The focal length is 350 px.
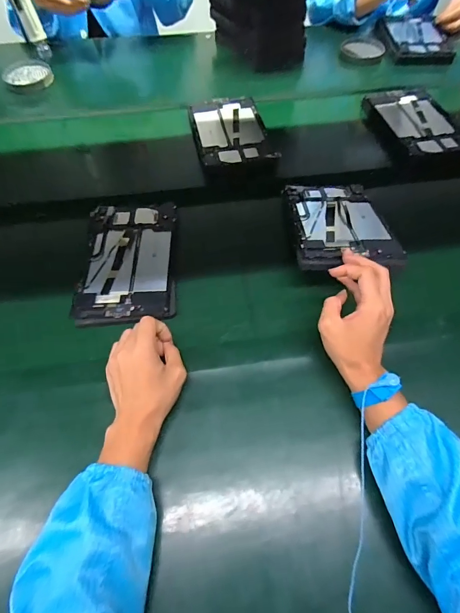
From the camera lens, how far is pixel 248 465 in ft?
1.413

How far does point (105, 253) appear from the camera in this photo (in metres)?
0.597

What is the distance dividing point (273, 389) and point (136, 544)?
22.8 cm

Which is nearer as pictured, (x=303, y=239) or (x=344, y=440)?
(x=344, y=440)

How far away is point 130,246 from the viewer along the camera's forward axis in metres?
0.601

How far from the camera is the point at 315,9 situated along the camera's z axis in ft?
3.477

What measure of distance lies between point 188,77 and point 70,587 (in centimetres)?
137.4

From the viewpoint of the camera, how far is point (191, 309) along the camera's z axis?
0.550 m

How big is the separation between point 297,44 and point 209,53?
1.208ft

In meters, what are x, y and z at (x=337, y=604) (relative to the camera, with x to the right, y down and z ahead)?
(0.110, 0.305, 0.361)

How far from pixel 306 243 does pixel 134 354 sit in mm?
296

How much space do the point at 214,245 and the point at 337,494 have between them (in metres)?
0.406

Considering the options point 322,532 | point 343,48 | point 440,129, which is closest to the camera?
point 322,532

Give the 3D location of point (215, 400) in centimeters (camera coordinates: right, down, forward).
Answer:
(-1.9, 12.4, 46.4)

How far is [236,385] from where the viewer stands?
469mm

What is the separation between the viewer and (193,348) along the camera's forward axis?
0.513 meters

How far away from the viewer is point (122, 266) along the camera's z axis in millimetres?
583

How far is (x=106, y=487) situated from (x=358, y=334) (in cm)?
32.6

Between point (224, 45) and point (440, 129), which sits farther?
point (224, 45)

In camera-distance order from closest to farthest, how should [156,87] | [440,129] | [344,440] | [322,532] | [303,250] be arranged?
[322,532] → [344,440] → [303,250] → [440,129] → [156,87]

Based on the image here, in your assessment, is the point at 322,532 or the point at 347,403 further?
the point at 347,403

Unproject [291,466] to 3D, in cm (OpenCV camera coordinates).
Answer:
(7.5, 19.5, 43.0)

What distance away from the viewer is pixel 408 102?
31.50 inches
